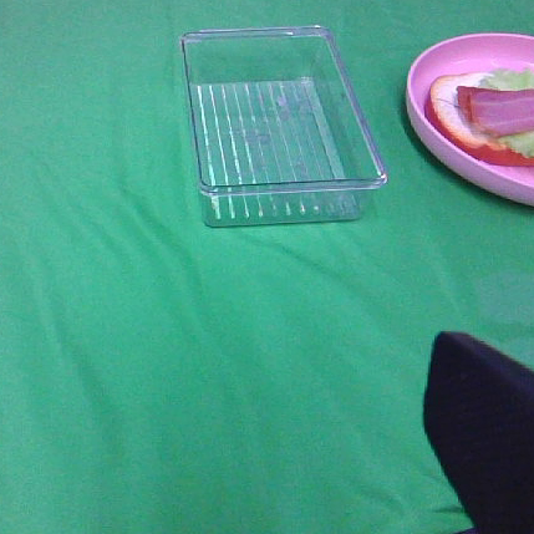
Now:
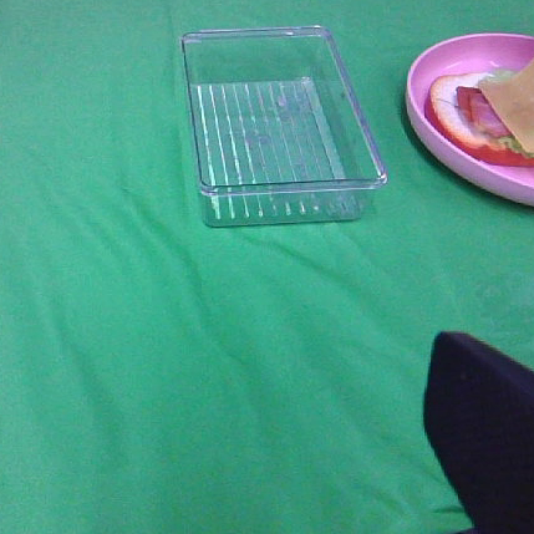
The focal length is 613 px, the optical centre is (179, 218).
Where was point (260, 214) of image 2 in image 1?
[260, 214]
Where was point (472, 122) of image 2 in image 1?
[472, 122]
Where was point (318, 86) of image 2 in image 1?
[318, 86]
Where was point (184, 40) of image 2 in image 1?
[184, 40]
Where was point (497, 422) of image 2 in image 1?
on the gripper
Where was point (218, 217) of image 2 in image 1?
[218, 217]
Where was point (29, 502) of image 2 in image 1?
[29, 502]
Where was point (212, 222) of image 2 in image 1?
[212, 222]
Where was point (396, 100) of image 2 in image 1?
[396, 99]
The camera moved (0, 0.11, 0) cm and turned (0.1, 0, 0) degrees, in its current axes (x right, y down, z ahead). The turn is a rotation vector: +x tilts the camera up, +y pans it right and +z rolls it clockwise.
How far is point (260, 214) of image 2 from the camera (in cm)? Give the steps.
In image 1: (260, 214)
Lens distortion: small
With the camera's turn undone = (260, 214) rotated by (-0.1, 0, 0) degrees = (260, 215)
Shift in y = 215 - 214 = 1 px, too small to triangulate
Depth ~ 46.8 cm
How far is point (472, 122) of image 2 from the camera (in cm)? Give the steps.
In image 1: (472, 122)
Lens distortion: small
With the camera's turn undone = (472, 122) rotated by (-0.1, 0, 0) degrees = (472, 123)
Shift in y = 123 - 122 = 1 px, too small to triangulate
Depth ~ 50.7 cm
